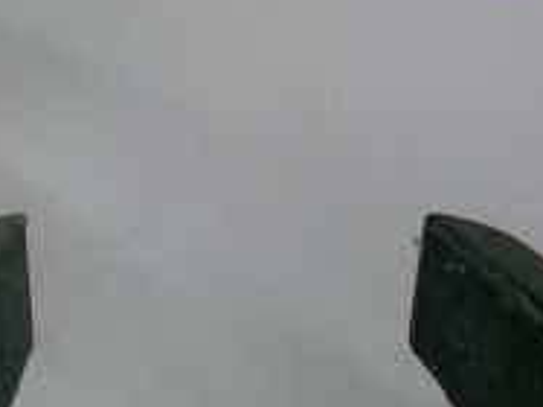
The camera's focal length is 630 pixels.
depth reading for point (88,353) (centimeters): 20.2
point (497,207) to point (370,367) straight line (centimeters): 7.8
far object point (315,82) vs point (370,367): point (315,82)
point (219,367) depth estimate (centimeters): 19.6
sensor-to-point (497,207) distance (centimeters): 23.3
